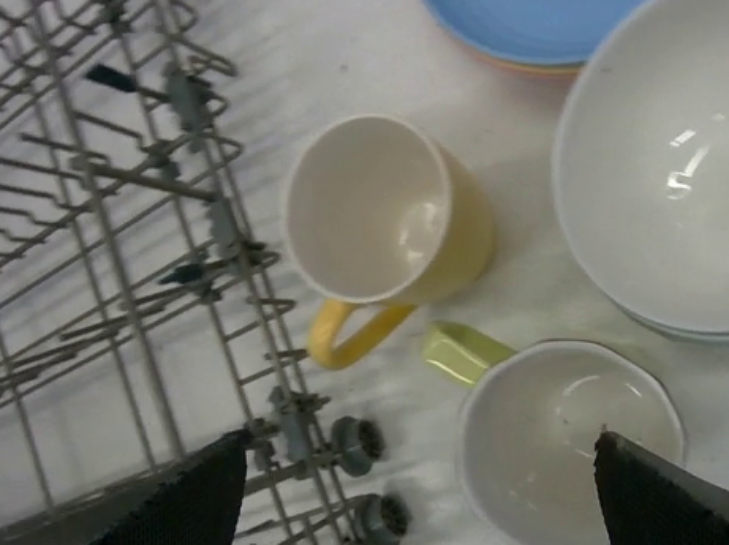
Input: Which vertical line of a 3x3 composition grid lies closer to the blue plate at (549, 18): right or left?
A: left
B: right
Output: B
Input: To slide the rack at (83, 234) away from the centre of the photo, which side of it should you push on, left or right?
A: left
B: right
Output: B
